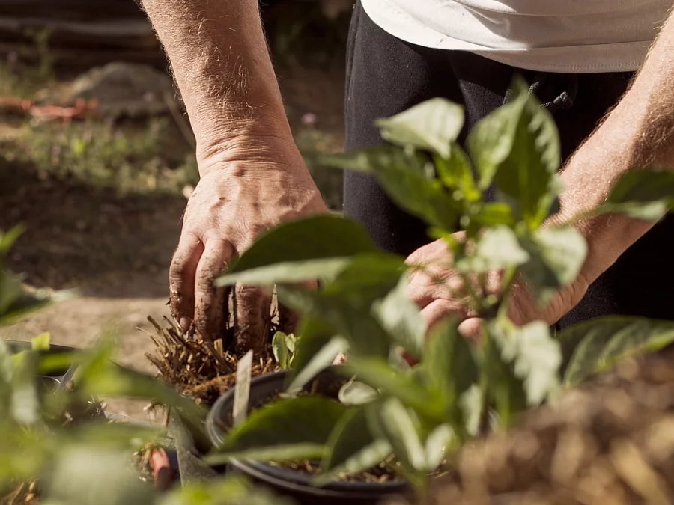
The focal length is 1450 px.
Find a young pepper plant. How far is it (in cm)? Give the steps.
Position in the image: (478, 251)
Endpoints: (209, 457), (663, 170)
Apparent span = √((663 - 209)² + (457 - 170)²) = 537 px
Physical span ≈ 26.2 cm
Depth = focal length × physical span / apparent span = 1450 × 26.2 / 537 = 70.7 cm
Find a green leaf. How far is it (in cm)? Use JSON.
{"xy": [671, 199], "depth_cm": 68.8}
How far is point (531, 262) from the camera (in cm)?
67.2
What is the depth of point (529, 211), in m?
0.715
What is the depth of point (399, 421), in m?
0.690
